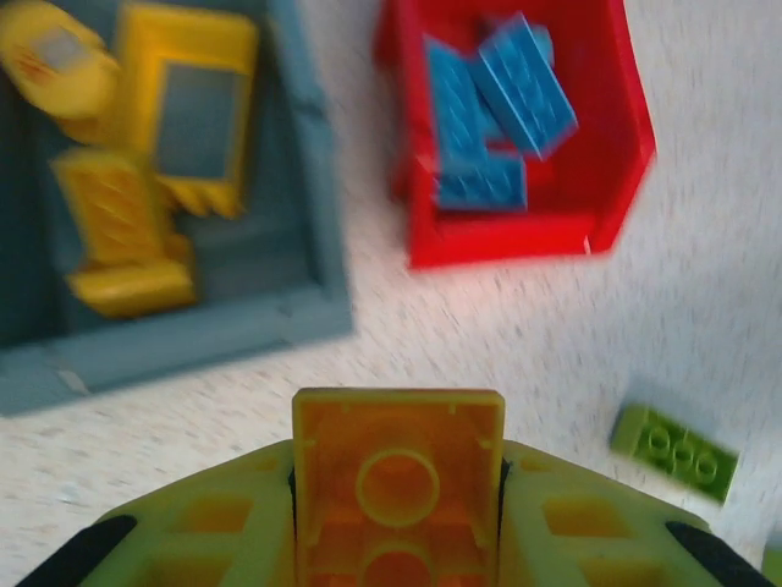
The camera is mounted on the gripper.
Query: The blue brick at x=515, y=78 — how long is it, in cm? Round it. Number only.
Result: 7
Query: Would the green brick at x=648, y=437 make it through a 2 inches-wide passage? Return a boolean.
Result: true
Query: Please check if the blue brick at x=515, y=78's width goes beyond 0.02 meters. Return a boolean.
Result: true
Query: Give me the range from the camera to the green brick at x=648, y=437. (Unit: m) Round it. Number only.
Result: 0.27
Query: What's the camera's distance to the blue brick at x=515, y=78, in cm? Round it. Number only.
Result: 25
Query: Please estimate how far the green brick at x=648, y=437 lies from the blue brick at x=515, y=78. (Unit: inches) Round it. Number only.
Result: 8
